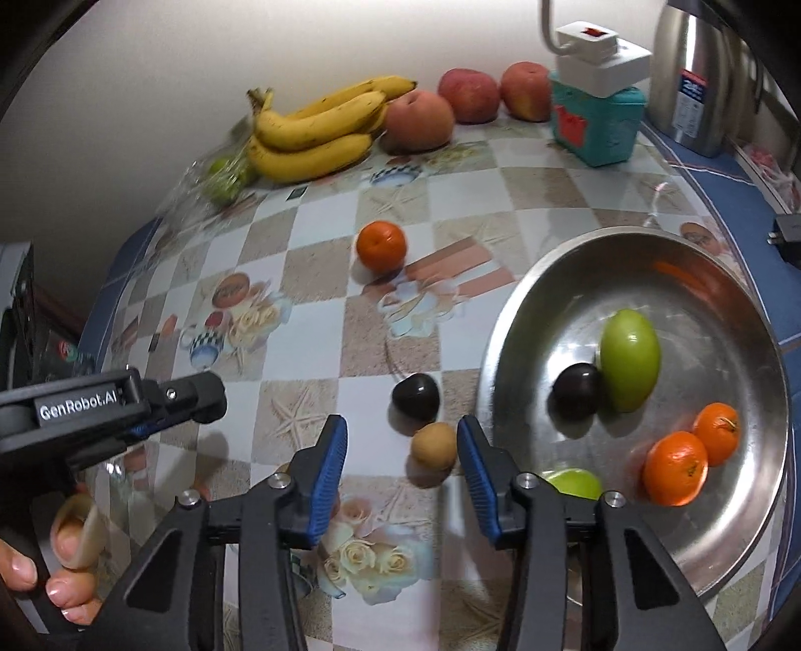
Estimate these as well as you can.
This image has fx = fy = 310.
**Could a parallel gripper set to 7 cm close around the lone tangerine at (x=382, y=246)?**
yes

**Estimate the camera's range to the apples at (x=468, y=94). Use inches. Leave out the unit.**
9.7

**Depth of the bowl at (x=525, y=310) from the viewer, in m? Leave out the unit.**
0.153

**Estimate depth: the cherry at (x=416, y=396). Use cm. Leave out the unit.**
16.1

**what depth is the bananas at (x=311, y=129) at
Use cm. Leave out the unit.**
26.1

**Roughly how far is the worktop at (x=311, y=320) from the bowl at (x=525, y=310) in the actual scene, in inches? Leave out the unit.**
5.9

